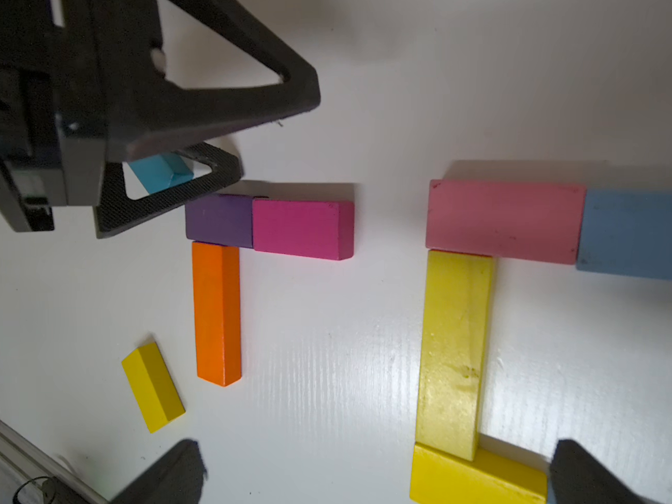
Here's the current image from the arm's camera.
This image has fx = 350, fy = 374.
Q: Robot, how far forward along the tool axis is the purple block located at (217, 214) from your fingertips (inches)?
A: 5.4 inches.
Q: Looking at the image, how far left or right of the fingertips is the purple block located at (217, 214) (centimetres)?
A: Left 9.2 centimetres.
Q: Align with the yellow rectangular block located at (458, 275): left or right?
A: Right.
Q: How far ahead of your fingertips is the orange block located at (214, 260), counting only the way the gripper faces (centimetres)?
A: 13.3 centimetres.
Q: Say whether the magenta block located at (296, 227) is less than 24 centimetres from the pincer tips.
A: Yes.
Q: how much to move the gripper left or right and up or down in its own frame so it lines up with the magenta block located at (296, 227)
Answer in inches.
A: Left 1.5 inches, up 1.0 inches.
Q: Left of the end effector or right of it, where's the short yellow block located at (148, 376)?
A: Left.
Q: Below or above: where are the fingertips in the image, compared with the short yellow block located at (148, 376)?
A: Below.
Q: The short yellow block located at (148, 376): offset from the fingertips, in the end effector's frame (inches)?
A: Left 6.6 inches, down 3.8 inches, forward 5.4 inches.
